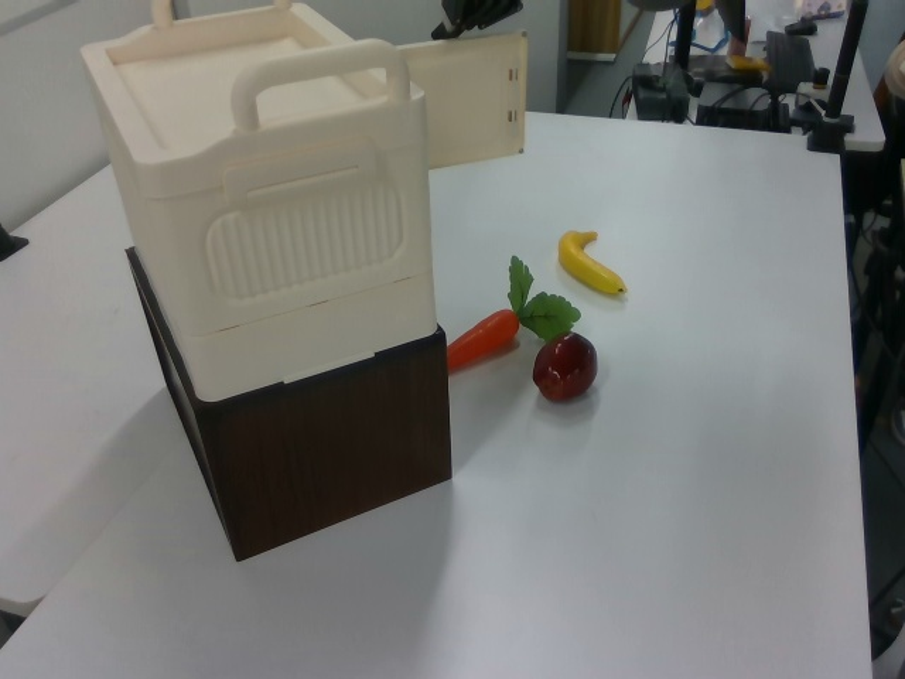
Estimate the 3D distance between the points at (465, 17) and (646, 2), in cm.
24.4
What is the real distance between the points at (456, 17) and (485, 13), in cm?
3.9
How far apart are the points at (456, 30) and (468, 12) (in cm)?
3.2
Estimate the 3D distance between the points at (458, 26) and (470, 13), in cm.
2.4
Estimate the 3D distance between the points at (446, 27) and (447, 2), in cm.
3.5
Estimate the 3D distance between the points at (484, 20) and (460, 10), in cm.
5.8
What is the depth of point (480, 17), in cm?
101.3
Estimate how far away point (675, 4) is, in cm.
83.1
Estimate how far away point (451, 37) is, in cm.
103.0
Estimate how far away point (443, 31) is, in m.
1.021
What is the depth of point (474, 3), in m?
0.983
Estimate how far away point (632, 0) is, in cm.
84.6
